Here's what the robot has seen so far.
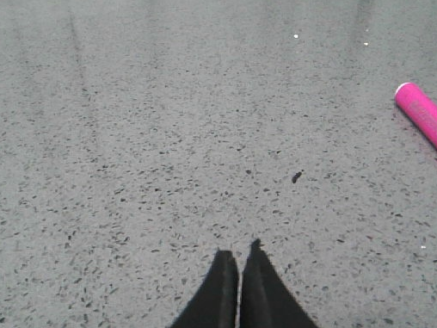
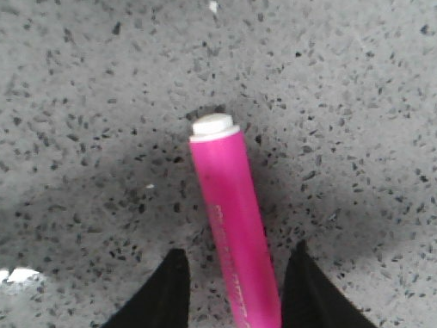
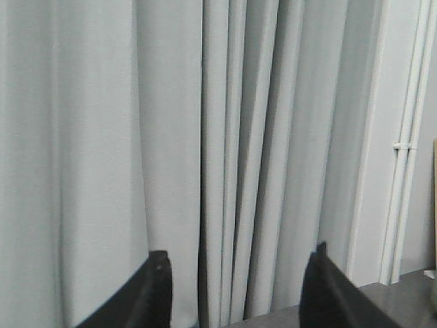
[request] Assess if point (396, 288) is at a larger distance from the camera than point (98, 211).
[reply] Yep.
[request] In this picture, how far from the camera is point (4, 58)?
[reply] 523 millimeters.
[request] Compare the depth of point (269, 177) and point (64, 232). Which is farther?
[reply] Point (269, 177).
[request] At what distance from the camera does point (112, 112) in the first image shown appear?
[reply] 293 millimeters.
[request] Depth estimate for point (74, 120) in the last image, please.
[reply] 597 millimeters.
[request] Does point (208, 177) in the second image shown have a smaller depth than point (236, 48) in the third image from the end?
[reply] Yep.
